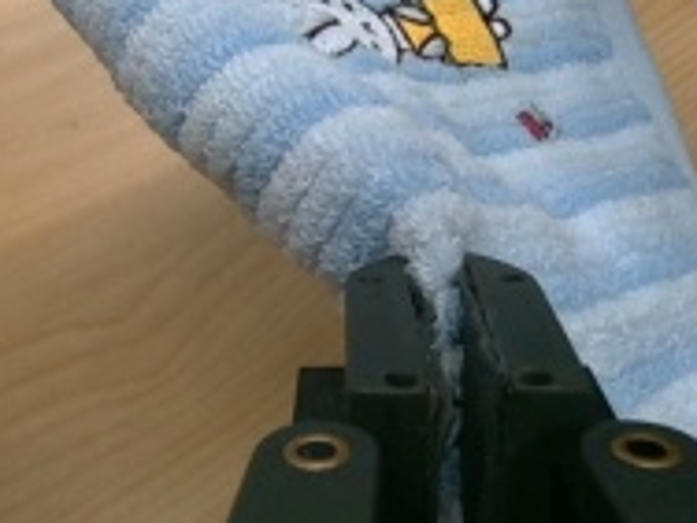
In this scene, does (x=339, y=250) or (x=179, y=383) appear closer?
(x=339, y=250)

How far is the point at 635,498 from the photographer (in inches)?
2.49

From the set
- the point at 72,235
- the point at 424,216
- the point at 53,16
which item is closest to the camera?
the point at 424,216

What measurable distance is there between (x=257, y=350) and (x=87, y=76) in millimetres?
162

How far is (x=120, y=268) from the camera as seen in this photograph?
0.281 m

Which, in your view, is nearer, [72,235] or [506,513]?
[506,513]

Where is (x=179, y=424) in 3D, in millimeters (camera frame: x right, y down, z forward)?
(-51, 50, 244)

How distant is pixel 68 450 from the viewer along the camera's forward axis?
23.6 cm

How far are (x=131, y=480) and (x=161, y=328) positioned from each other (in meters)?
0.054

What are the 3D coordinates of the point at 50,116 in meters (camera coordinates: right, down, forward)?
(-0.122, -0.059, 0.330)

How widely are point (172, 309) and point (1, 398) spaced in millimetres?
60

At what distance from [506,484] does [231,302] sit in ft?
0.669

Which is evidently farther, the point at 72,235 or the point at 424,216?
the point at 72,235

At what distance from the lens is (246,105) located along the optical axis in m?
0.118

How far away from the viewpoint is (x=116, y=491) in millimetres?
229

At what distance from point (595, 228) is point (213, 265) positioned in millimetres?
159

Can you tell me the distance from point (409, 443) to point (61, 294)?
0.727ft

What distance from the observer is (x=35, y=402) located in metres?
0.246

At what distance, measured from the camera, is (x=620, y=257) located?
15.7 centimetres

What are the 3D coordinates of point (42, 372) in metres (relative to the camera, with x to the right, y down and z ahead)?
(-0.096, 0.035, 0.252)

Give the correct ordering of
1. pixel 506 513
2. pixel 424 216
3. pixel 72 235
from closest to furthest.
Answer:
1. pixel 506 513
2. pixel 424 216
3. pixel 72 235

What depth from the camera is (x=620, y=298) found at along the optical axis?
152 millimetres

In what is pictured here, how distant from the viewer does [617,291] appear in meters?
0.152
